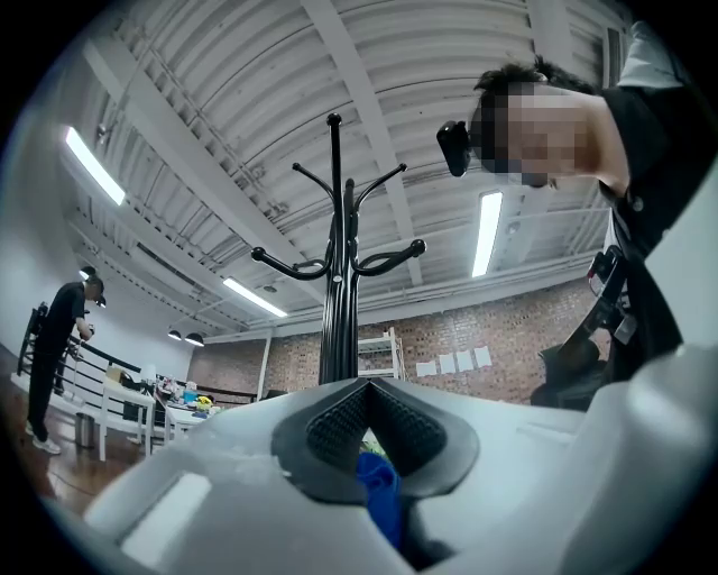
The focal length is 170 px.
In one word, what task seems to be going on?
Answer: Gripping
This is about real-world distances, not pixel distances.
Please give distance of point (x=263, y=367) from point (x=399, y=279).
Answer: 361 centimeters
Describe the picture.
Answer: A fisheye view from a gripper holding something blue shows a black stand with curved hooks, a person leaning in at the right and another standing at the left, in a room with a white ceiling and a brick wall.
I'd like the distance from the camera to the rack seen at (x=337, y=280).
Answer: 24 centimeters
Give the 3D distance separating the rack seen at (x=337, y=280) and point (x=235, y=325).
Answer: 540 centimeters
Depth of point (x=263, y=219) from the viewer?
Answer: 176 centimeters
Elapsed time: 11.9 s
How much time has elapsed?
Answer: 11.9 seconds have elapsed.
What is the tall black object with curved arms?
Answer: a coat rack
